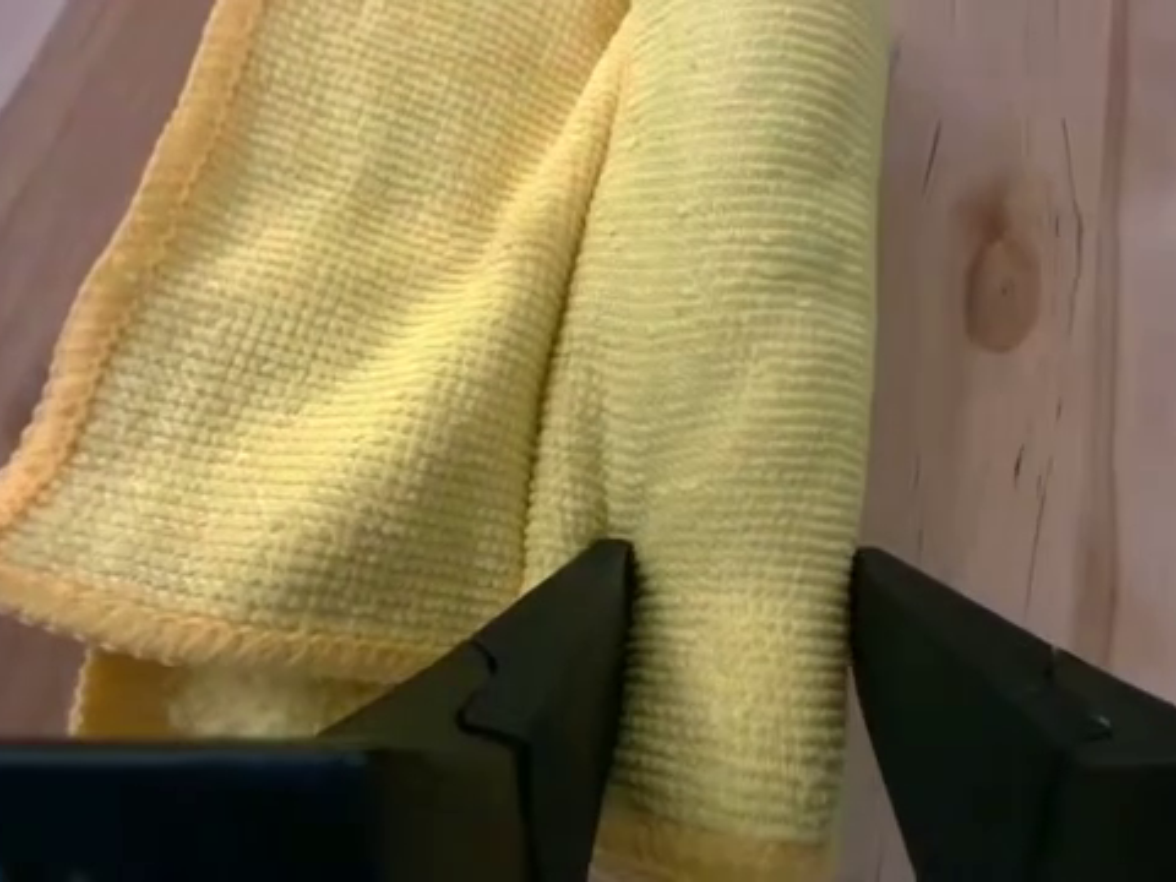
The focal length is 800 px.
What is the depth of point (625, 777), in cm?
9.5
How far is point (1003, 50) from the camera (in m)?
0.145
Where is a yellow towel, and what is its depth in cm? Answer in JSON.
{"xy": [741, 491], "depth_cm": 9.8}
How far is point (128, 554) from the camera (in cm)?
8.6
